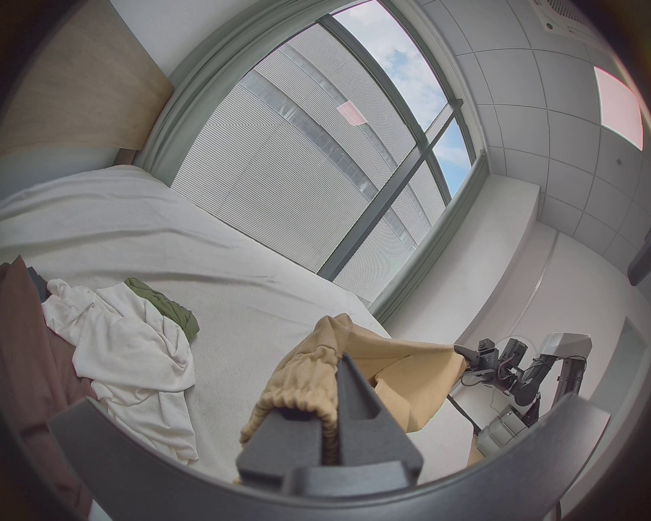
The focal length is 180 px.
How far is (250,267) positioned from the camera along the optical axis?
70.4cm

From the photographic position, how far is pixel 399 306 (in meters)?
1.977

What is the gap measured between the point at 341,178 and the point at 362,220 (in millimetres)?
407

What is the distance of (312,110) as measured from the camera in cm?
95.6

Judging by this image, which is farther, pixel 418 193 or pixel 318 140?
pixel 418 193

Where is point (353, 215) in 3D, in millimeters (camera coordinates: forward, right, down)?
(1479, 246, -390)

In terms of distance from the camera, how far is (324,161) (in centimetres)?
116.3

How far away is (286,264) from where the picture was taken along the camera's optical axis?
1089 millimetres

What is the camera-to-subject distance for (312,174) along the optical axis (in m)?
1.169

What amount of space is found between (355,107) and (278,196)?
0.899 metres

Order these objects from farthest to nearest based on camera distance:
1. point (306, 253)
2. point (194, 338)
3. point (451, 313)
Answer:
1. point (451, 313)
2. point (306, 253)
3. point (194, 338)

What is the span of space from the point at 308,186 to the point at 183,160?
81.4 centimetres

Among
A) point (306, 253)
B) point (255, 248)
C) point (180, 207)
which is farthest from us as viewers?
point (306, 253)

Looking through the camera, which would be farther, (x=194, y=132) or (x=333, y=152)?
(x=333, y=152)

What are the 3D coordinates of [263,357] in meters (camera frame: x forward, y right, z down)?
(0.363, -0.143, 0.223)

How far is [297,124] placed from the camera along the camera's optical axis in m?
0.967

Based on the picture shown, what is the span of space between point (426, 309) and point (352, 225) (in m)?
1.295

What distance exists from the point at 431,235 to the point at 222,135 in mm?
2062

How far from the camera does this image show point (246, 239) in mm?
963

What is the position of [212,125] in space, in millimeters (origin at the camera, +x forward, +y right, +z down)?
(759, -661, -795)

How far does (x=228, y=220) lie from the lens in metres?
1.041

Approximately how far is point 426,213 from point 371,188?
0.777 metres
